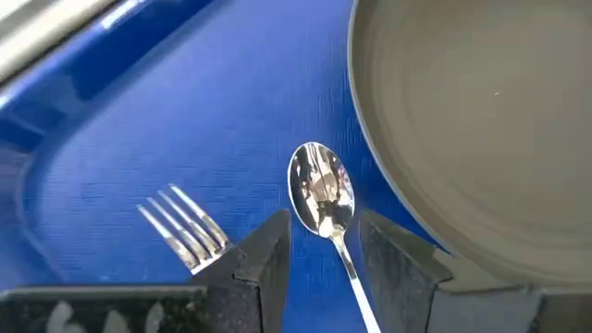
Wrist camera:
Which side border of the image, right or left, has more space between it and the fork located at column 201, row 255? Right
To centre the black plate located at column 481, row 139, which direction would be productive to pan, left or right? Right
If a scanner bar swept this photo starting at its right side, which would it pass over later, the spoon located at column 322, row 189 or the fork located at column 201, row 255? The fork
